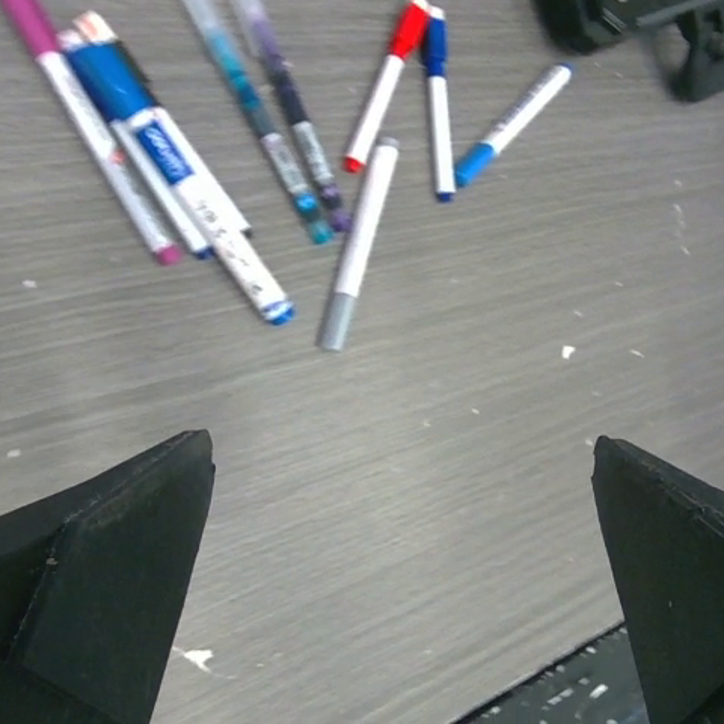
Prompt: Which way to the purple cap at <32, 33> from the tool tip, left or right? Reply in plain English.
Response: The lateral correction needed for the purple cap at <32, 33> is to the left.

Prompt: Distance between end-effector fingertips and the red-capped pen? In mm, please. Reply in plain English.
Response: Measured from the fingertips, the red-capped pen is 287 mm away.

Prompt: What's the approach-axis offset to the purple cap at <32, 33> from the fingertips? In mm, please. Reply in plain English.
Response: The approach-axis offset between the TCP and the purple cap at <32, 33> is 203 mm.

